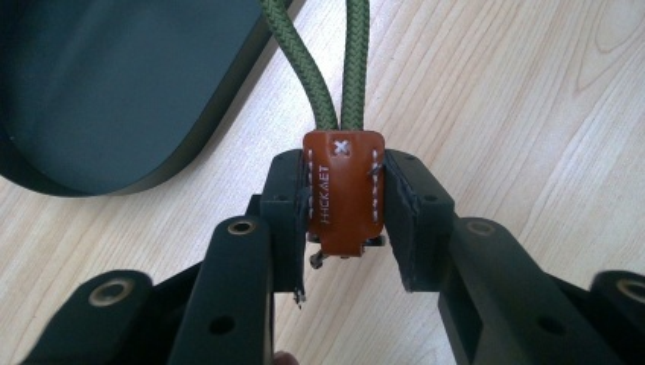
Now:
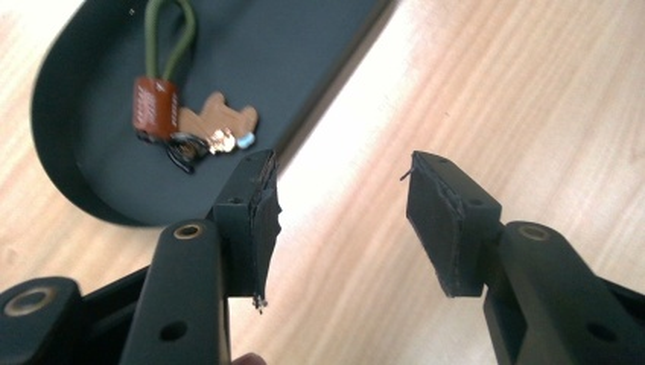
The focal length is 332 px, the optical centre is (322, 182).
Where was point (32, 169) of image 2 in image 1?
out of view
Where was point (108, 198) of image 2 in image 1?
[49, 171]
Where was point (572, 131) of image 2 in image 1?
[518, 68]
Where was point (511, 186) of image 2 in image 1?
[458, 128]
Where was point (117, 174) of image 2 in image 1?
[56, 145]
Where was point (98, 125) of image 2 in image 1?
[27, 95]
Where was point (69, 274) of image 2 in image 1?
[18, 251]
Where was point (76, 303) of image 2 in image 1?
on the gripper
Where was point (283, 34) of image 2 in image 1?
out of view
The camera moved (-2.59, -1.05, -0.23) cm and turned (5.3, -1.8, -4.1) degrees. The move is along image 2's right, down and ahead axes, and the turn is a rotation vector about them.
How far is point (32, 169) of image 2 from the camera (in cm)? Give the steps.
Match in image 1: out of view, so can't triangulate
Depth ≈ 22.7 cm
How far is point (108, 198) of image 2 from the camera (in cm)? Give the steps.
Match in image 1: (49, 171)
Lens distortion: small
Corrected for the turn = (49, 171) rotated by (-5.3, 1.8, 4.1) degrees = (67, 183)
Disparity in x = 67 − 108 = -41 px
Pixels from centre = 67 − 322 = -255 px
Depth = (focal length × move right − pixels from centre × move ahead) / disparity = (332 × (-2.59) − (-255) × (-0.23)) / (-41) = (-859.88 − 58.65) / (-41) = -918.53 / (-41) = 22.4 cm
